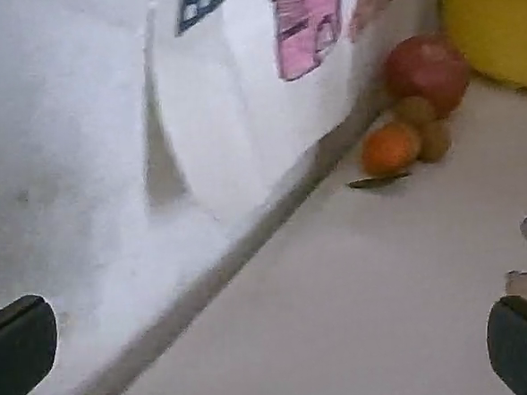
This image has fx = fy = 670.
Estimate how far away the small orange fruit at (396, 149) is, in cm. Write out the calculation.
Real size ≈ 3.7 cm
Endpoints: (362, 149), (420, 149)
Size in the image = 420 − 362 = 58 px
Distance = focal length × real size / size in the image = 670 × 3.7 / 58 = 42.7 cm
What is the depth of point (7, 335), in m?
0.11
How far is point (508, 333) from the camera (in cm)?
12.5
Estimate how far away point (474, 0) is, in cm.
57.7
